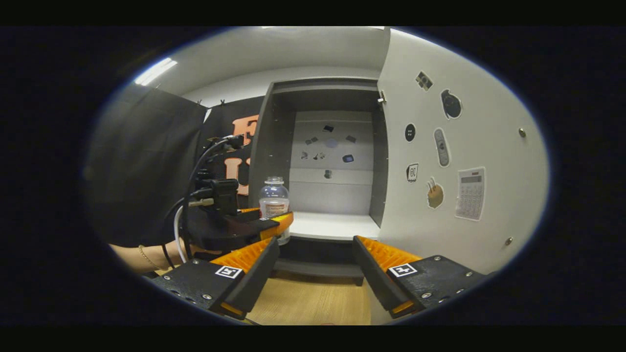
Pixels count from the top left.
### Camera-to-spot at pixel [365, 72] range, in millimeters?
The depth of the spot at pixel [365, 72] is 1128 mm.

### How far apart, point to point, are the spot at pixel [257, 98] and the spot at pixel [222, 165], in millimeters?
Taking depth into account, the spot at pixel [257, 98] and the spot at pixel [222, 165] are 607 mm apart.

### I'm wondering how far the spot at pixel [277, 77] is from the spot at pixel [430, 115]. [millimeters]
distance from the spot at pixel [430, 115] to the spot at pixel [277, 77] is roughly 1585 mm

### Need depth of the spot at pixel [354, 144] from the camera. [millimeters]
From where the picture was taken, the spot at pixel [354, 144] is about 701 mm away.

